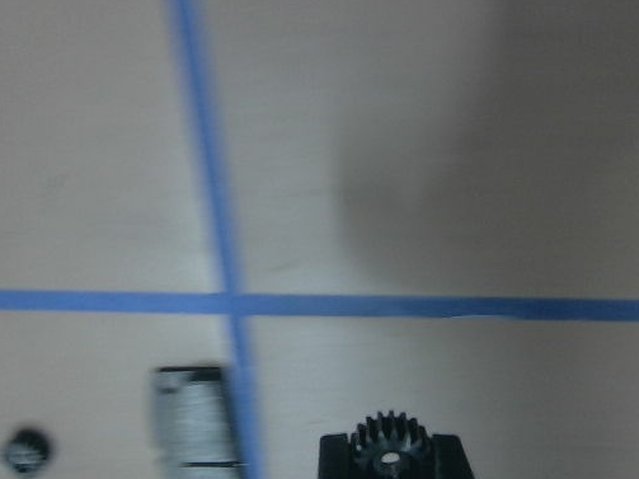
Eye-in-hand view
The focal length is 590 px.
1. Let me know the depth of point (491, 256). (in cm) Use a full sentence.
Relative to the camera, point (491, 256) sits at a depth of 24 cm.
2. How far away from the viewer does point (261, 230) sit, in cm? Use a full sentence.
From the viewpoint of this photo, point (261, 230) is 25 cm away.
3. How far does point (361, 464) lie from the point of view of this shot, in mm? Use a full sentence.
Measured from the camera, point (361, 464) is 140 mm away.
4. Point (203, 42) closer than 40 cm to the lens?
Yes
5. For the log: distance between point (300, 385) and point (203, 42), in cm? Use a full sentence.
Between point (300, 385) and point (203, 42), the distance is 15 cm.
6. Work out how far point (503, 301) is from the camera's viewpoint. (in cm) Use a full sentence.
The z-distance from the camera to point (503, 301) is 24 cm.
